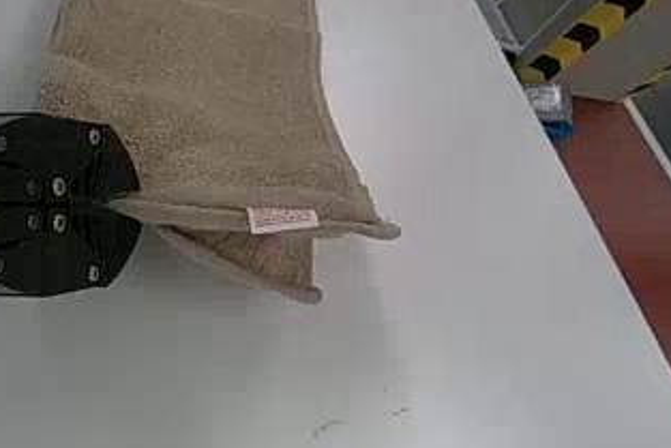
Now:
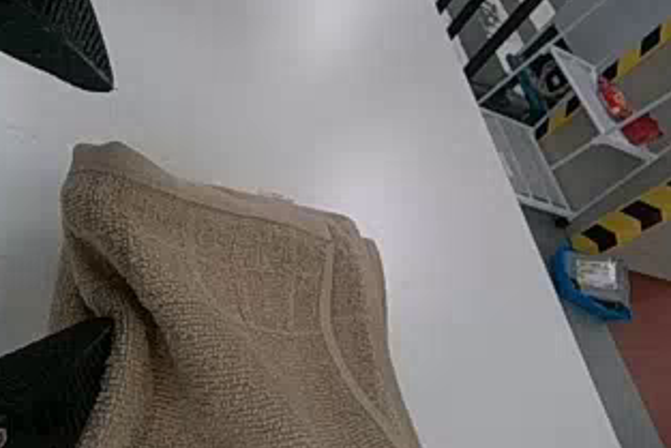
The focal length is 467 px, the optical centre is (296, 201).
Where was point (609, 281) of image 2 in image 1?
[554, 104]
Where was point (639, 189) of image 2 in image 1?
[580, 11]
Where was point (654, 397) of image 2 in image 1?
[594, 198]
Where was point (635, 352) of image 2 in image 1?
[578, 164]
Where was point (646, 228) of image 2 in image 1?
[586, 49]
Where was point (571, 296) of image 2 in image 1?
hidden
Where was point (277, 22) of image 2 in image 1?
out of view
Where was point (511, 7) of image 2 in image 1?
out of view
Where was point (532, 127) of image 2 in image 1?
out of view
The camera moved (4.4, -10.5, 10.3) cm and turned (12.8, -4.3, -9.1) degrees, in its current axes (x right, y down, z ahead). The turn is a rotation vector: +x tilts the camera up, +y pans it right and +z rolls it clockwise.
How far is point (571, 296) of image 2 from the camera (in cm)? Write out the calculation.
Match in image 1: hidden, so can't triangulate
Depth ≈ 179.4 cm
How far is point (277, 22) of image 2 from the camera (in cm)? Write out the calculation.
Match in image 1: out of view, so can't triangulate
Depth ≈ 46.8 cm
